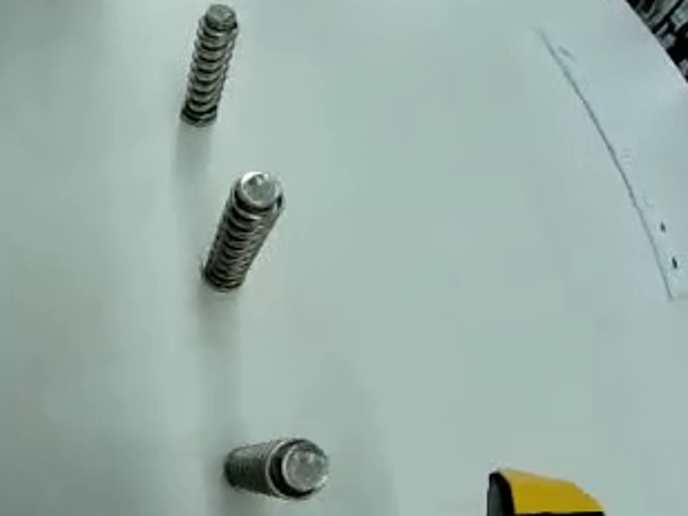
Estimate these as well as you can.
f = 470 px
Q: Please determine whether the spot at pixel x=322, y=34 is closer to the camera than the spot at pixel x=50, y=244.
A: no
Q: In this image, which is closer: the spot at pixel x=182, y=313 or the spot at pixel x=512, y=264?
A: Closer: the spot at pixel x=182, y=313
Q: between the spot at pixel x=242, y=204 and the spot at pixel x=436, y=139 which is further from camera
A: The spot at pixel x=436, y=139.
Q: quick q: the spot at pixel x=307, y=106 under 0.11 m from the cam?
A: no
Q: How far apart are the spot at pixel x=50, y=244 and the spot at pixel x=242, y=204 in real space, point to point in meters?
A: roughly 0.083 m
